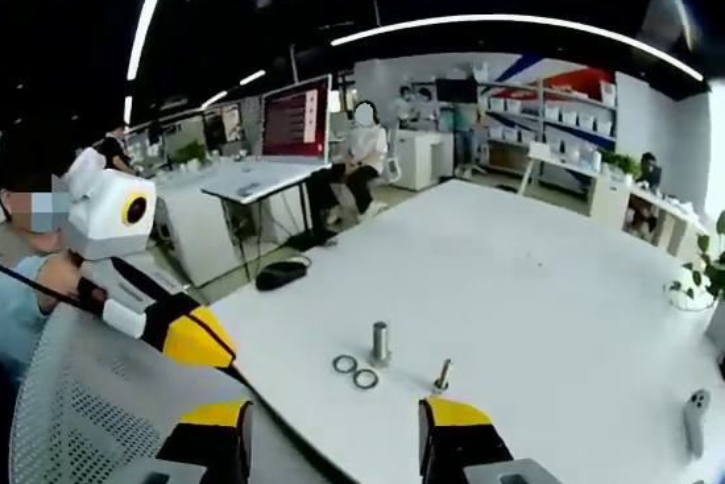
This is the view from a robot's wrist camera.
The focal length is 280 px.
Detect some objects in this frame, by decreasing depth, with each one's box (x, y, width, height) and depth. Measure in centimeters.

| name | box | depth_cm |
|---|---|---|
| white storage bin | [472, 62, 17, 21] | 357.7 |
| computer monitor | [435, 78, 42, 26] | 299.2 |
| computer monitor | [262, 75, 69, 87] | 72.2 |
| metal cylinder | [370, 322, 20, 46] | 36.0 |

